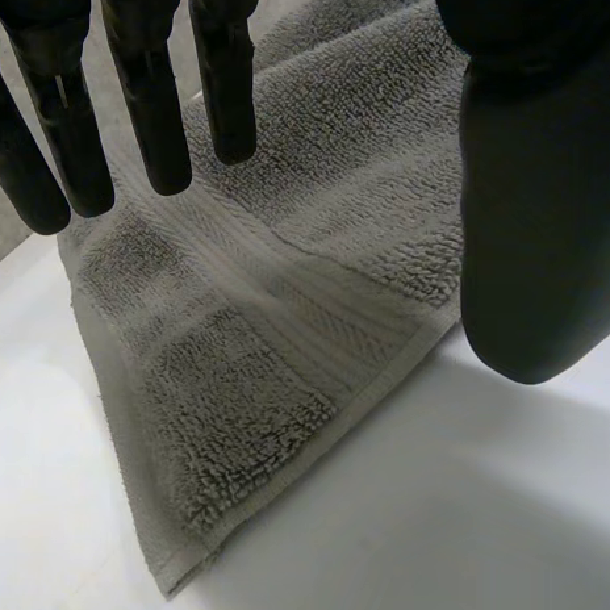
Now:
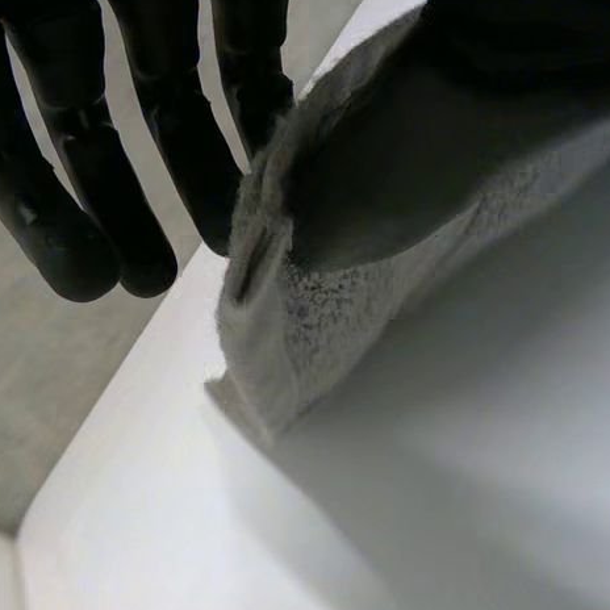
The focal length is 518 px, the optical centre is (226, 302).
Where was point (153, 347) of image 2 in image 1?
[17, 260]
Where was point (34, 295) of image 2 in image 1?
out of view
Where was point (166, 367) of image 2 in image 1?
[16, 281]
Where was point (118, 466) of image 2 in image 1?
out of view
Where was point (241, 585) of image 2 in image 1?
out of view
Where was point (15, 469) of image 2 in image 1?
out of view
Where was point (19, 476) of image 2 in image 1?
out of view
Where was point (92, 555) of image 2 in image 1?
out of view
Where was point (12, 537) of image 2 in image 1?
out of view
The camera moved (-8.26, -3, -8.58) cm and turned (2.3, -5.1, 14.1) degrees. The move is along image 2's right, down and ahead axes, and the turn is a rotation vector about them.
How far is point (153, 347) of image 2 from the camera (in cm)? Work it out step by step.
Match in image 1: (17, 260)
Lens distortion: small
Without the rotation = (17, 260) rotated by (-2.3, 5.1, -14.1) degrees = (67, 327)
Parallax in x = 67 - 153 = -86 px
Pixels from centre = 67 - 226 = -159 px
Depth = (focal length * move right - pixels from centre * move ahead) / parallax = (518 * (-8.26) - (-159) * (-8.58)) / (-86) = (-4278.68 - 1364.22) / (-86) = -5642.9 / (-86) = 65.6 cm
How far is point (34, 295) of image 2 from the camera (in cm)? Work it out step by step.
Match in image 1: out of view, so can't triangulate
Depth: about 67.2 cm
